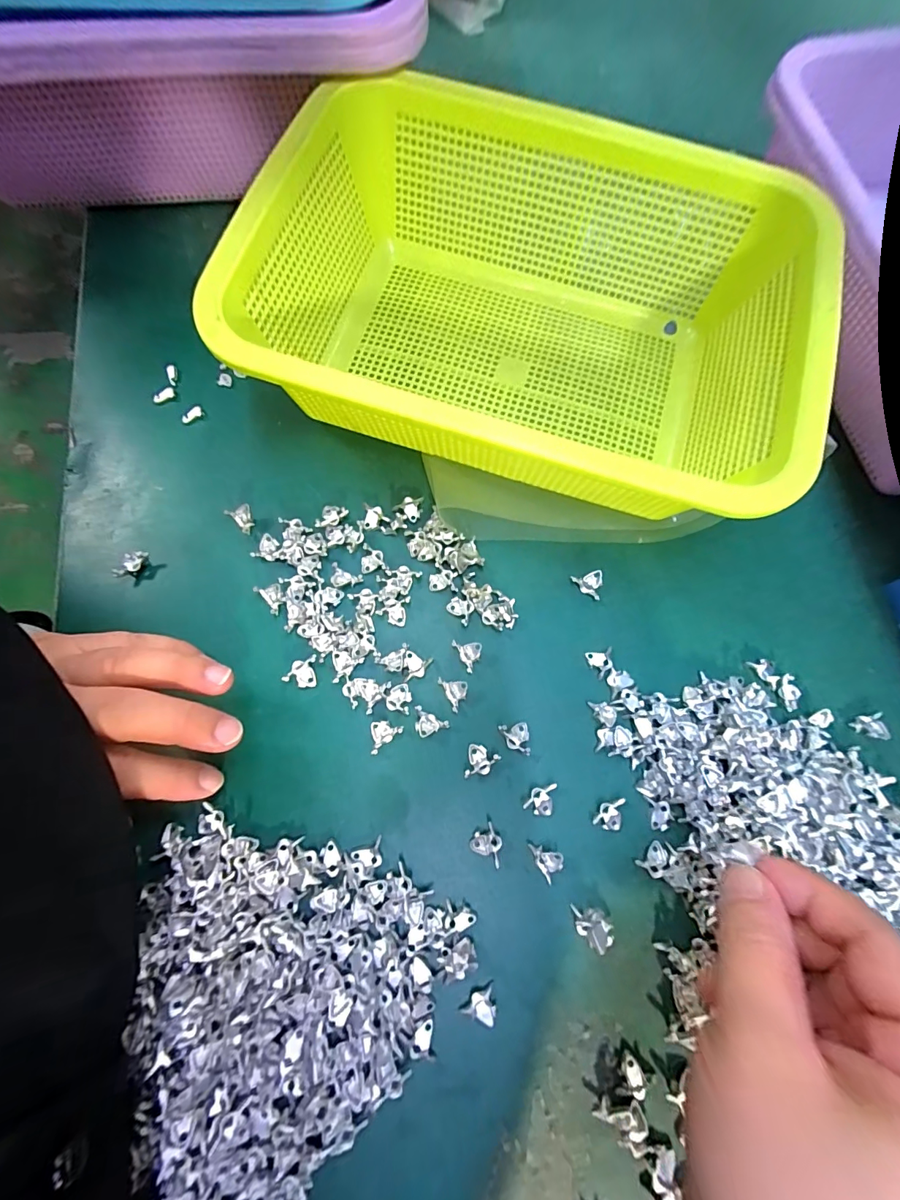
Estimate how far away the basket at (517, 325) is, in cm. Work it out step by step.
Edges: (229, 222), (835, 383)
Real size ~ 32.8 cm
Apparent size = sqrt((835 - 229)**2 + (383 - 222)**2) = 627 px
Focal length ~ 440 px
Distance from the camera = focal length * real size / apparent size = 440 * 32.8 / 627 = 23.0 cm
